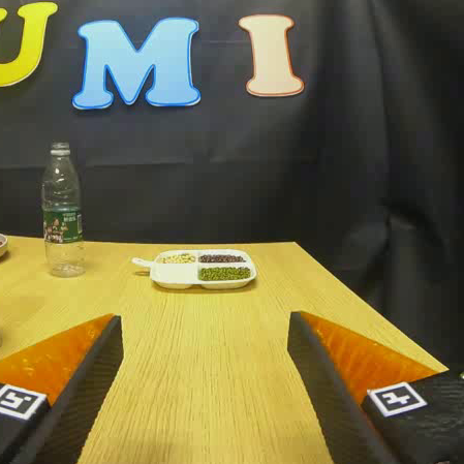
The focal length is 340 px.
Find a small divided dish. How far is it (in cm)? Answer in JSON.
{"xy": [172, 274], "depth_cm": 44.1}
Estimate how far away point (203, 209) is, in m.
0.851
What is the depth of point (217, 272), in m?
0.442
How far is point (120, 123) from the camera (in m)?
0.832
